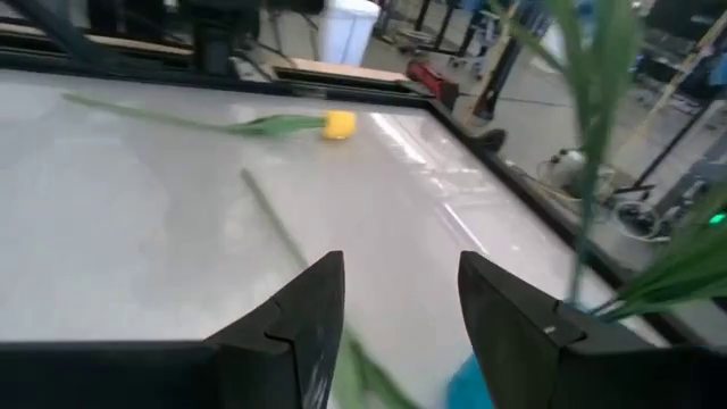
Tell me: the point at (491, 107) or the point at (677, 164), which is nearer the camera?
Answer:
The point at (677, 164)
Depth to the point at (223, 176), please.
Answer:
About 0.36 m
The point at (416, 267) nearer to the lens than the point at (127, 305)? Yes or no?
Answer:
No
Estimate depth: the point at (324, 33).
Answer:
About 2.81 m
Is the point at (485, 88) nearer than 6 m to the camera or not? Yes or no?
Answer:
Yes
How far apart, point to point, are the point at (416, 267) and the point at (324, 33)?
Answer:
About 2.87 m
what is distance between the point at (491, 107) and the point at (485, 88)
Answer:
About 0.19 m
